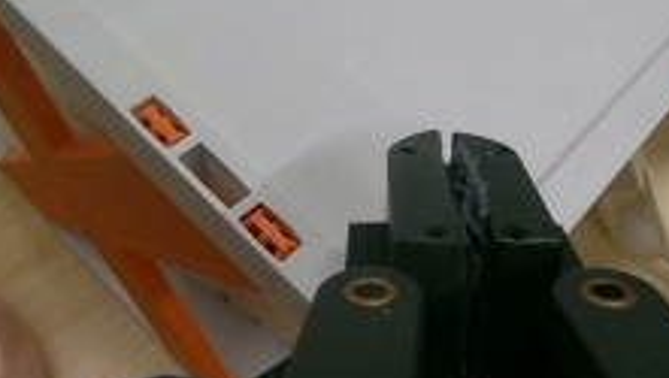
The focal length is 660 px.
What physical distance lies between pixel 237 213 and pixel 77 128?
9.0 centimetres

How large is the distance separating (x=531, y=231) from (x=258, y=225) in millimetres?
46

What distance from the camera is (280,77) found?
124mm

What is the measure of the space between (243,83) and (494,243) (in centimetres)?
6.3

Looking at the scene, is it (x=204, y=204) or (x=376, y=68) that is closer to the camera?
(x=204, y=204)

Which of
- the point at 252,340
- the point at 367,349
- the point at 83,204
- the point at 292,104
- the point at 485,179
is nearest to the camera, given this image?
the point at 367,349

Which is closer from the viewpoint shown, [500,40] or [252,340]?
[500,40]

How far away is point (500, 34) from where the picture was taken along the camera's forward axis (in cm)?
13.9

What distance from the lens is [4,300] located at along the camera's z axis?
238mm

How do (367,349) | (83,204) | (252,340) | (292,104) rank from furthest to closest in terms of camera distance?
(252,340)
(83,204)
(292,104)
(367,349)

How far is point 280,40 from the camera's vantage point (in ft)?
0.421

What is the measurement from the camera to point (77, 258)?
0.275m

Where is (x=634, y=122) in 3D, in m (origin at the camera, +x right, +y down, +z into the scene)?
(0.063, -0.014, 0.133)

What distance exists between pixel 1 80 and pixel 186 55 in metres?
0.070

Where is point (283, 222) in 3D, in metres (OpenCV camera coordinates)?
(-0.008, 0.005, 0.108)

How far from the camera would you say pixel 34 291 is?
10.50 inches

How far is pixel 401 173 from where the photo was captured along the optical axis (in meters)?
0.093

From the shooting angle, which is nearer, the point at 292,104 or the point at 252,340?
the point at 292,104

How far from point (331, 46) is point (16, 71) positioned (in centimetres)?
8.3

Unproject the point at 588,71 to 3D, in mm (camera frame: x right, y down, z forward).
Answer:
(55, -26, 138)

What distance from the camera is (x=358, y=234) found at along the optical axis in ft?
0.296

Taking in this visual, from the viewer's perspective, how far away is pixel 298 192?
0.374 ft

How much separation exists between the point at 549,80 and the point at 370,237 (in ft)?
0.223
